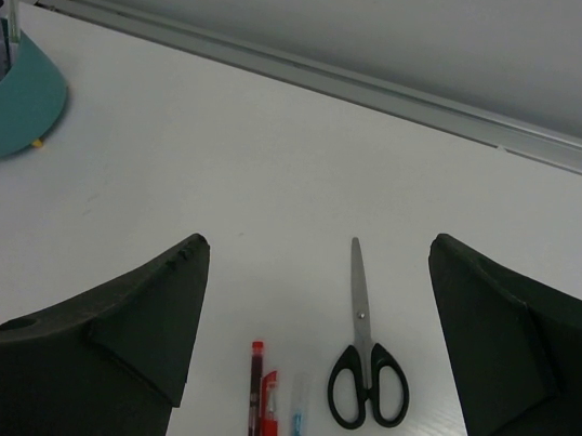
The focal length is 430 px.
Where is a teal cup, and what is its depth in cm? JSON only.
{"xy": [17, 108], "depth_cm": 45.2}
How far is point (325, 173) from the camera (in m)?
0.44
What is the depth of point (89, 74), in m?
0.55
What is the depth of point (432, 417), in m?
0.33
